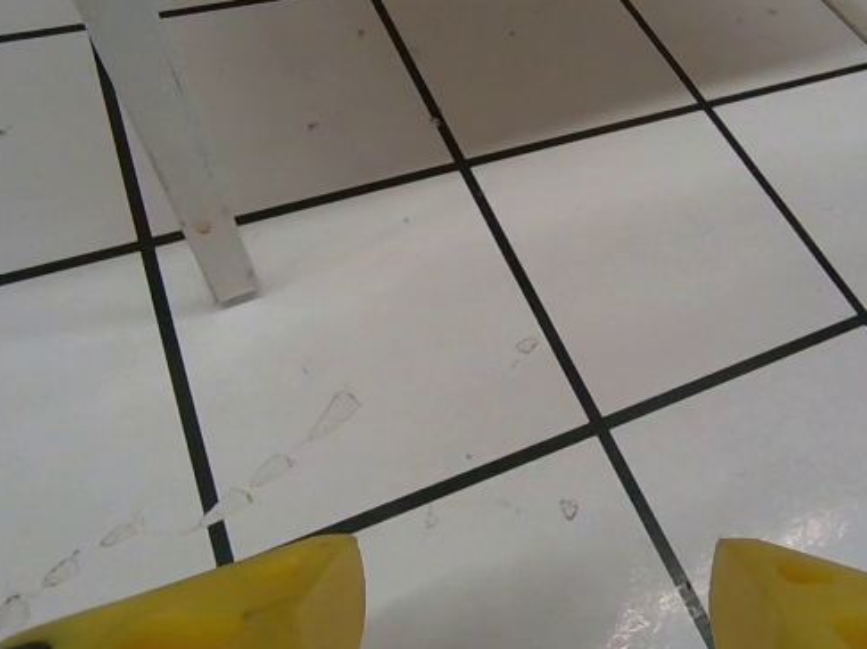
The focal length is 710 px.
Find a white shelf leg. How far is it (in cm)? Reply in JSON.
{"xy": [156, 97], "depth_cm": 13.6}
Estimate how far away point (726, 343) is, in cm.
21.6
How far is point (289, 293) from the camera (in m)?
0.203
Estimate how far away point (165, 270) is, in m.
0.201
